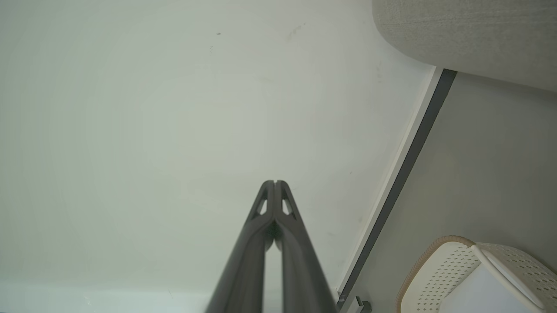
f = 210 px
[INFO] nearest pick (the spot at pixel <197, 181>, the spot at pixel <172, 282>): spot at pixel <197, 181>
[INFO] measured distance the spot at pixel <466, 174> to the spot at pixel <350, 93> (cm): 35
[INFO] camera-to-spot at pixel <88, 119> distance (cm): 54
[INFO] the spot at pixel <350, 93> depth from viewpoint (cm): 55
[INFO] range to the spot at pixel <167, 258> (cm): 84
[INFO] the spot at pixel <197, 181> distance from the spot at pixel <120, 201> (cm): 27
